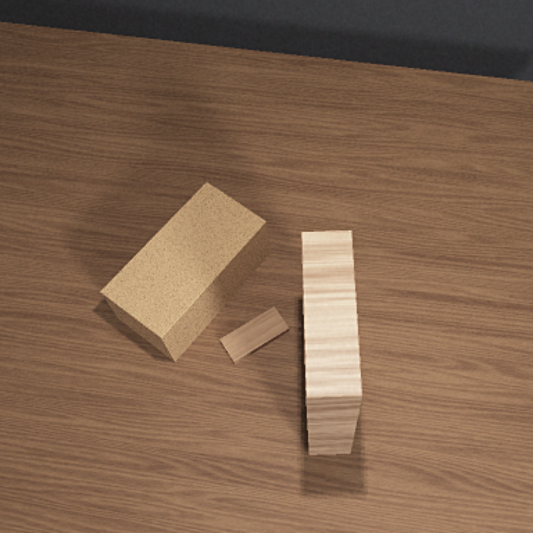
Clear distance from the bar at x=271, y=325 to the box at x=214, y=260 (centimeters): 2.5
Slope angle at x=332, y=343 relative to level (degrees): 0
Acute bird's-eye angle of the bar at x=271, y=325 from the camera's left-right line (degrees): 32
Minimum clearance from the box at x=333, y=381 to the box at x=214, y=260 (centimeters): 9.0
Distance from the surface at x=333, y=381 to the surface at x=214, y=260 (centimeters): 25.9
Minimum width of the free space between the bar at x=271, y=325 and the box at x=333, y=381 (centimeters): 1.8
